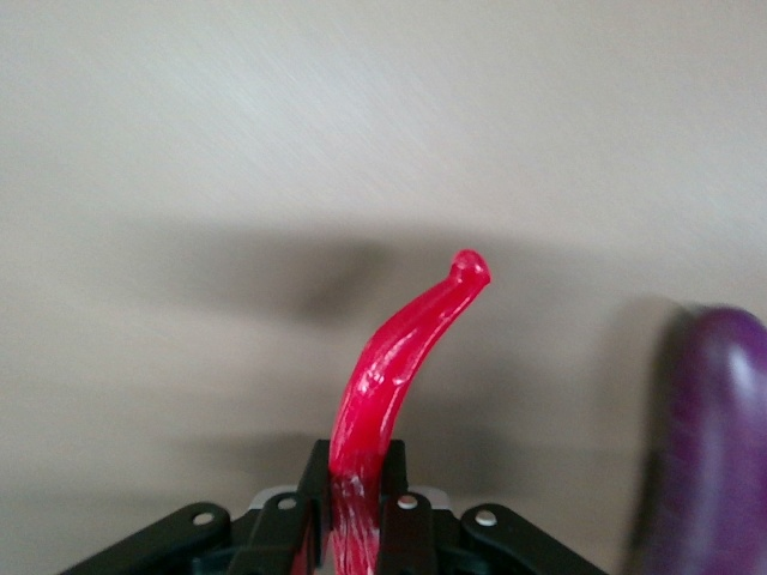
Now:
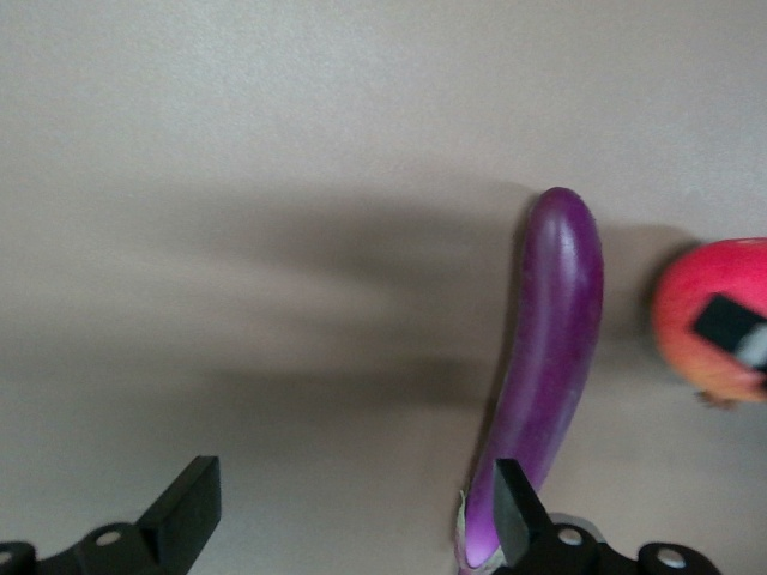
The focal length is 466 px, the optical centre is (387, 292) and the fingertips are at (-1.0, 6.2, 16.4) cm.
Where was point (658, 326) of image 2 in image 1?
out of view
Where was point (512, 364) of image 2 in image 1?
[659, 542]
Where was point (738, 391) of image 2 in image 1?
out of view
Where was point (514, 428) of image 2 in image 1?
out of view
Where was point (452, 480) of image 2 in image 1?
out of view
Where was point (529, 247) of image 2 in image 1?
[683, 386]
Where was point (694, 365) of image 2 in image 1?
out of view
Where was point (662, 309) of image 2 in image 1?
out of view
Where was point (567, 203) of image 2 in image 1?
[743, 330]
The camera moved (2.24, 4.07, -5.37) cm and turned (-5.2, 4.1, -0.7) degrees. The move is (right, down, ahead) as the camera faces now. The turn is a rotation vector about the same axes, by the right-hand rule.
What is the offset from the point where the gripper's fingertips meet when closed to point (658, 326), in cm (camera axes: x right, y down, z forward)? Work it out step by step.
In image 1: out of view, so can't triangulate
Depth ≈ 24.1 cm
Right of the camera ≈ 14.2 cm
Down from the camera ≈ 1.8 cm
From the fingertips = (right, down, depth) - fingertips = (14.2, 1.8, 24.1) - (-1.0, 6.2, 16.4) = (15.2, -4.4, 7.7) cm
Is that point where the fingertips would close? no
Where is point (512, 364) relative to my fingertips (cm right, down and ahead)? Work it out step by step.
In image 1: (659, 542)
Lens distortion: small
Without the rotation = (659, 542) rotated by (5.2, -4.1, 0.7) degrees = (603, 485)
Parallax in y = 485 - 364 = 121 px
Pixels from centre = 485 - 292 = 193 px
Depth = (focal length * move down - pixels from centre * move ahead) / parallax = (466 * 4.07 - 193 * (-5.37)) / 121 = (1896.62 - (-1036.41)) / 121 = 2933.03 / 121 = 24.2 cm
Right of the camera = (x - centre x) * depth / focal length = (512 - 387) * 24.2 / 466 = 6.5 cm
Down from the camera = (y - centre y) * depth / focal length = (364 - 292) * 24.2 / 466 = 3.7 cm
From the fingertips = (right, down, depth) - fingertips = (6.5, 3.7, 24.2) - (-1.0, 6.2, 16.4) = (7.5, -2.5, 7.8) cm
Is that point where the fingertips would close? no
